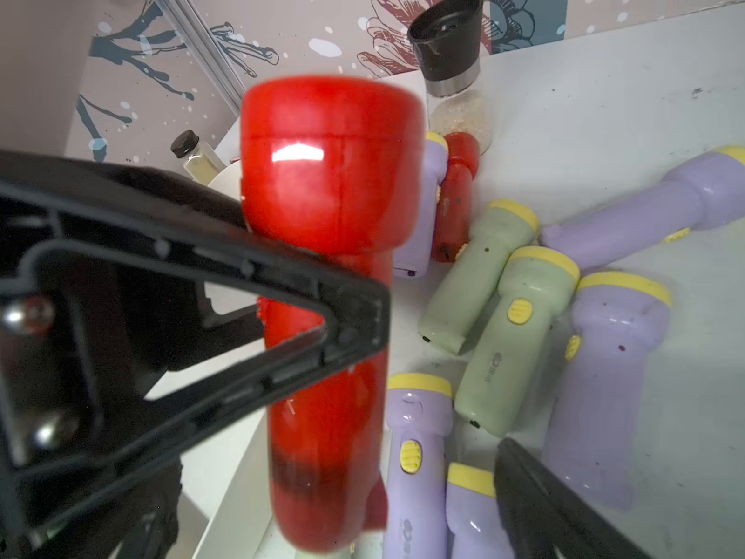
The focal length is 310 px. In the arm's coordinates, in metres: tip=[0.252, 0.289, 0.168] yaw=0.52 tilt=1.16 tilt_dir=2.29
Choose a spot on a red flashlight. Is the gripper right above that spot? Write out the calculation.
Red flashlight: at (332, 134)
Going straight down, the gripper lands at: (340, 455)
Error right in the image ≈ 0.028 m, after correcting for the viewing angle (in raw pixels, the point is left of the landing spot)
Error up in the image ≈ 0.039 m
Image right, in the arm's axes = (cos(yaw), sin(yaw)) = (cos(0.52), sin(0.52)) = (0.868, 0.497)
Image up, in the arm's axes = (-sin(yaw), cos(yaw)) = (-0.497, 0.868)
Move = error right × image right + error up × image up = 0.028 × (0.868, 0.497) + 0.039 × (-0.497, 0.868) = (0.005, 0.048) m
New position = tip + move = (0.252, 0.289) + (0.005, 0.048) = (0.257, 0.337) m
Length of the move = √(0.005² + 0.048²) = 0.048 m
Lined up (within 0.02 m)? 0.048 ≥ 0.02, so no
